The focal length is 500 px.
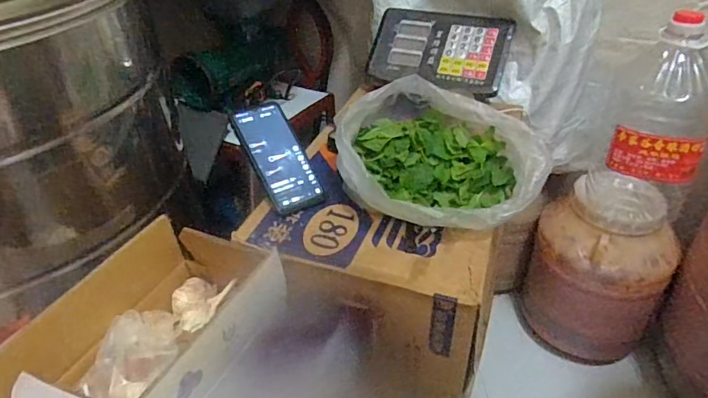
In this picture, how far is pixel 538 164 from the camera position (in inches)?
23.12

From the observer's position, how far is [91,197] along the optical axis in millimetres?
614

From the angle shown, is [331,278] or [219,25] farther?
[219,25]

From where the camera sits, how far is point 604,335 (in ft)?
3.13

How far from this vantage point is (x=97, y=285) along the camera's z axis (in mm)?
557

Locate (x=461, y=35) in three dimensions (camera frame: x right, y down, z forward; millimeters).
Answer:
(183, -280, 837)

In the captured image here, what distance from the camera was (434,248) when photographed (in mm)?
610

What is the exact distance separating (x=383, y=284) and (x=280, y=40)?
651 mm

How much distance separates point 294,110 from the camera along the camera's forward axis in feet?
3.61

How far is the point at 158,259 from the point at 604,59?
891 mm

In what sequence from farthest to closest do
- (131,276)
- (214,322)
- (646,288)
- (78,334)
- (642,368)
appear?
1. (642,368)
2. (646,288)
3. (131,276)
4. (78,334)
5. (214,322)

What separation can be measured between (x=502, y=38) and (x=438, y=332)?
1.668 feet

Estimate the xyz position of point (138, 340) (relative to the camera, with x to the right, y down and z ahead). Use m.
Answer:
(-0.237, 0.156, 0.554)

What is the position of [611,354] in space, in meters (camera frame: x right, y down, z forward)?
(0.509, 0.307, 0.991)

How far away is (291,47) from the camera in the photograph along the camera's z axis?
41.12 inches

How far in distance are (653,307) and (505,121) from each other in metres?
0.58

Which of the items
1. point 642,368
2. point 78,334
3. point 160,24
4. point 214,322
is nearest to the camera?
point 214,322

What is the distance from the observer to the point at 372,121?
2.362ft

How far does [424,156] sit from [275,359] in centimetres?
31.8

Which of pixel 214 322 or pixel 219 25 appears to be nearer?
pixel 214 322

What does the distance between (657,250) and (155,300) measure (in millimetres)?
835

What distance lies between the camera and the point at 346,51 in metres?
1.12

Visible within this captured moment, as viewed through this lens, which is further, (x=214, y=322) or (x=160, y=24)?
(x=160, y=24)
